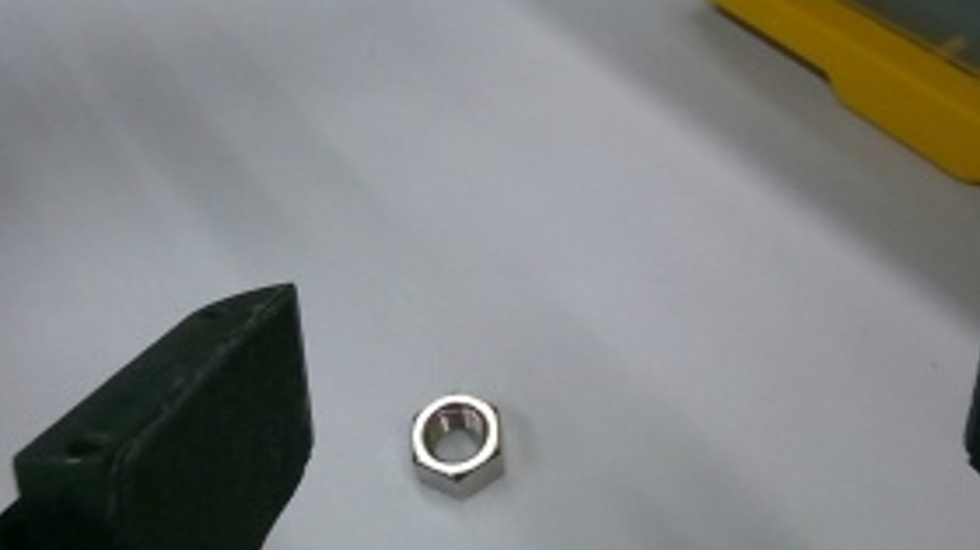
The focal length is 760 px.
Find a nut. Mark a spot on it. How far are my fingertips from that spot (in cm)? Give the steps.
Where the fingertips would meet: at (629, 313), depth ~ 11.2 cm
Nut: at (453, 415), depth ~ 18.3 cm
Forward = object depth - fingertip depth = 18.3 - 11.2 = 7.1 cm
Right of the fingertips ~ -3.7 cm
Down from the fingertips ~ 2.9 cm
Distance = sqrt(forward**2 + right**2 + down**2) = sqrt(7.1**2 + (-3.7)**2 + 2.9**2) = 8.5 cm
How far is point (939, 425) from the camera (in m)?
0.186
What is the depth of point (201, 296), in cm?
21.4
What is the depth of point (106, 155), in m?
0.248
